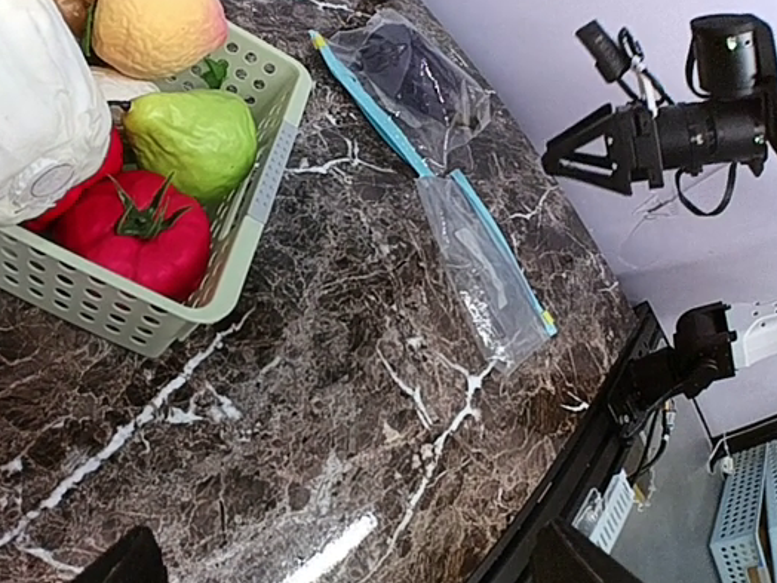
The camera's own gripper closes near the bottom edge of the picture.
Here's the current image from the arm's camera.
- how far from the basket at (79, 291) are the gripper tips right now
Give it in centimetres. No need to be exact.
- Approximately 18 cm.
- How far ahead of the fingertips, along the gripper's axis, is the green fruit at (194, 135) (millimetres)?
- Approximately 192 mm.
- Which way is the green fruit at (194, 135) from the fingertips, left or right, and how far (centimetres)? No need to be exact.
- Left by 8 cm.
